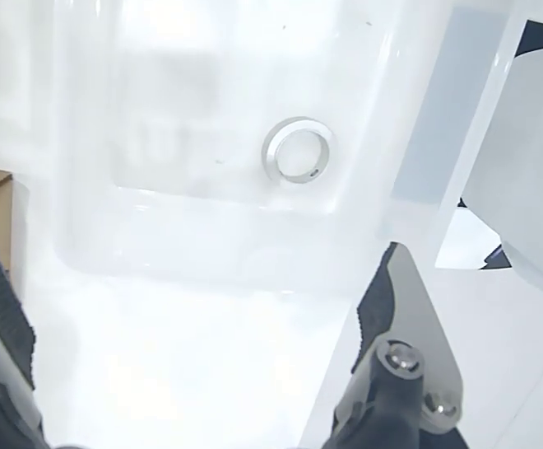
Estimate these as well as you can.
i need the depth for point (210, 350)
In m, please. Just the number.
0.339
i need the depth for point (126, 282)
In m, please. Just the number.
0.297
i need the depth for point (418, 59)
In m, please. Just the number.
0.280
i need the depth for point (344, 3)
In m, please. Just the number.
0.255
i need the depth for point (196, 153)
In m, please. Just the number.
0.270
